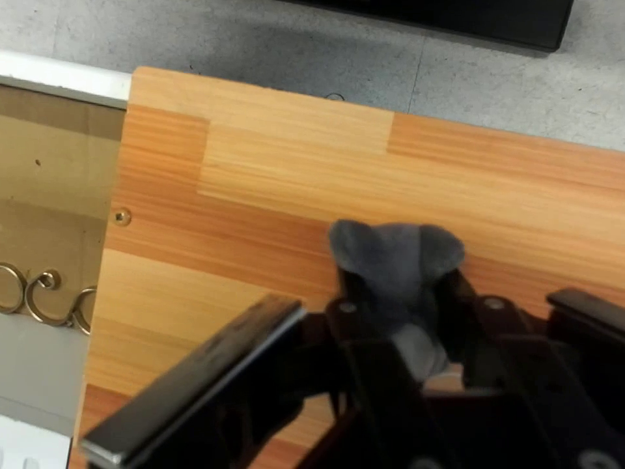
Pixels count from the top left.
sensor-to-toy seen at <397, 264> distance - 157 millimeters
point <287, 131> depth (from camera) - 194 millimeters
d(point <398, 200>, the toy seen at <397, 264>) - 40 millimeters
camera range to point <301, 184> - 195 millimeters
